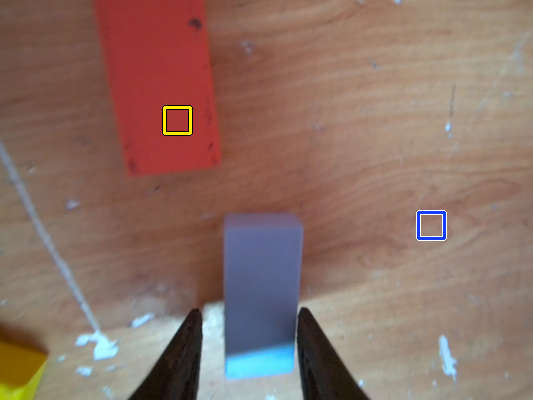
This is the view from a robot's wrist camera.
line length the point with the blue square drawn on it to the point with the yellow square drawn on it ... 4.4 in.
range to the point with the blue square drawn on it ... 4.2 in.
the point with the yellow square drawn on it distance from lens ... 2.6 in.
